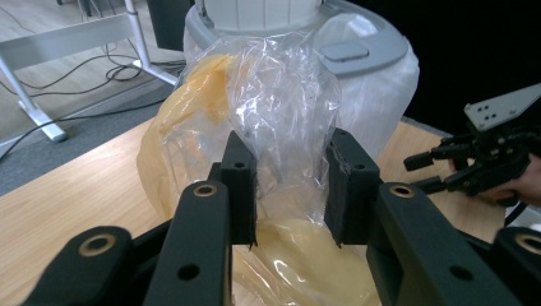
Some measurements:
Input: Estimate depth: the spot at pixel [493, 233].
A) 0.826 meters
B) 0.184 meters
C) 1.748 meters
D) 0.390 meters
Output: D) 0.390 meters
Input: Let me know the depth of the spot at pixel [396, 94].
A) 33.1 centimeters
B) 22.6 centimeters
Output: B) 22.6 centimeters
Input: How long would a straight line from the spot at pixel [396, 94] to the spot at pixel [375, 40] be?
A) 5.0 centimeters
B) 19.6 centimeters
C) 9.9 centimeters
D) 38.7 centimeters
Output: A) 5.0 centimeters
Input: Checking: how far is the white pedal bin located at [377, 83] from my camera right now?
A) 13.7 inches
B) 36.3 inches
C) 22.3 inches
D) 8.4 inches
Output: D) 8.4 inches
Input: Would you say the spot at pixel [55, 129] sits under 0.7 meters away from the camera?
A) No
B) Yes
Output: A) No
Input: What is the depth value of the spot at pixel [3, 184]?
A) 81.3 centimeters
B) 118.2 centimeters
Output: B) 118.2 centimeters
